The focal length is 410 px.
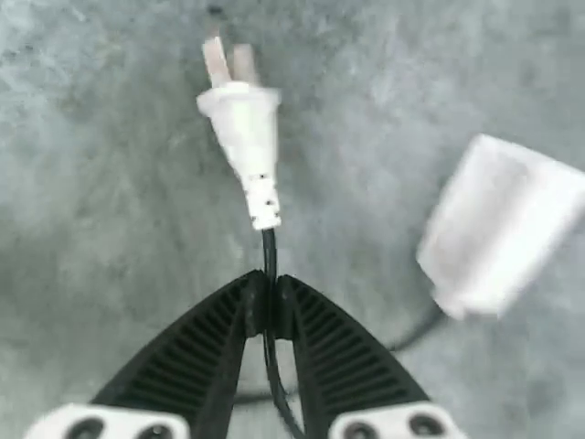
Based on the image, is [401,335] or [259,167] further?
[401,335]

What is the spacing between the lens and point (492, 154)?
129 millimetres

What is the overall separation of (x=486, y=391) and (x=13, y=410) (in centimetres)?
19.1

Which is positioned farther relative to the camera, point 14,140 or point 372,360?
point 14,140

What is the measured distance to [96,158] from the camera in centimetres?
12.9

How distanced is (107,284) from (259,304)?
0.063 metres

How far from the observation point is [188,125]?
126mm

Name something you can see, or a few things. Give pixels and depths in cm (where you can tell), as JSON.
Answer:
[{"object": "thin black cord", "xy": [267, 251]}, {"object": "white two-prong plastic plug", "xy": [239, 128], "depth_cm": 10.9}, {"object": "white plastic socket block", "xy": [498, 224]}]

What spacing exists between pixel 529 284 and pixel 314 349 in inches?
3.82

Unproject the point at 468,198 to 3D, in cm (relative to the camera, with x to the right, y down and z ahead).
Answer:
(5.4, -0.7, 13.4)

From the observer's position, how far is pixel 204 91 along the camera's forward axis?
0.402 feet

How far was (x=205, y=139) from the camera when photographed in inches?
5.04

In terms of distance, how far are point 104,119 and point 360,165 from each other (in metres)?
0.080

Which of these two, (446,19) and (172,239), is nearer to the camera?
(446,19)

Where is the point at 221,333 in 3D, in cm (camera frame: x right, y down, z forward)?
(-2.0, 2.8, 10.2)

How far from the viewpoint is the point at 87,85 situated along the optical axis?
12.1 cm

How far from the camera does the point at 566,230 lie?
144 millimetres

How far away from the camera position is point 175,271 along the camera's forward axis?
0.144 m
